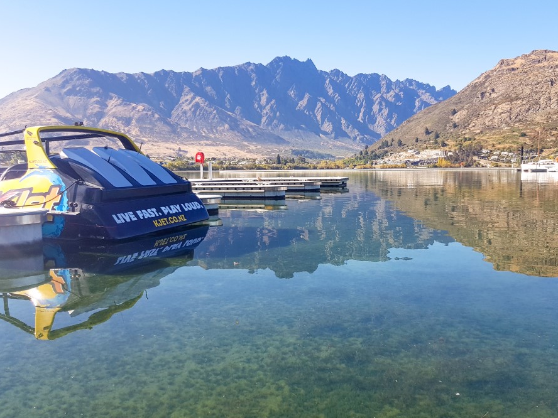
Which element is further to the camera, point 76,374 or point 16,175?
point 16,175

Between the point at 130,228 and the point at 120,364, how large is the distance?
932cm

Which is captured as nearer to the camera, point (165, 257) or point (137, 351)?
point (137, 351)

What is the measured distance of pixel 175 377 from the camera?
6067 millimetres

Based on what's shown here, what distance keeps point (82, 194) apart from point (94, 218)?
913 mm

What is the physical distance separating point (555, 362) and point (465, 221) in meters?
15.1

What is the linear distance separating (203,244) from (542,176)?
7057cm

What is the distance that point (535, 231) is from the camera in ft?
57.1

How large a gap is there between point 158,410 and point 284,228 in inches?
558

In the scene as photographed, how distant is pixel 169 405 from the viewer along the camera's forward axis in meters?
5.40

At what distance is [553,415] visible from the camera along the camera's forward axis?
5095mm

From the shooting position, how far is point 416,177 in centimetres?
7475

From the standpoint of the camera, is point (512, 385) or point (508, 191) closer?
point (512, 385)

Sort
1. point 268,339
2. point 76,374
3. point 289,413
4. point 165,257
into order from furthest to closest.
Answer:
point 165,257 → point 268,339 → point 76,374 → point 289,413

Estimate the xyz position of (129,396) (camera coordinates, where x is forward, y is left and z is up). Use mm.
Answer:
(5599, 1789, -2238)

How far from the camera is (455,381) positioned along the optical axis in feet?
19.2

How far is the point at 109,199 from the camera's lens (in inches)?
599

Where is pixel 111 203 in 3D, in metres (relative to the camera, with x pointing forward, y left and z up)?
(15.30, 5.50, 0.20)

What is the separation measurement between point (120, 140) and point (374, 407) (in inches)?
684

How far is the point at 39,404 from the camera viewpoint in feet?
17.9

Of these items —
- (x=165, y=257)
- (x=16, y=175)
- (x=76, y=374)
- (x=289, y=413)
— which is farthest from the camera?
(x=16, y=175)

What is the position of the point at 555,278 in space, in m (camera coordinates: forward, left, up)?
(10.77, -6.43, -1.61)

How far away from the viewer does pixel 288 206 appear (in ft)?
96.8
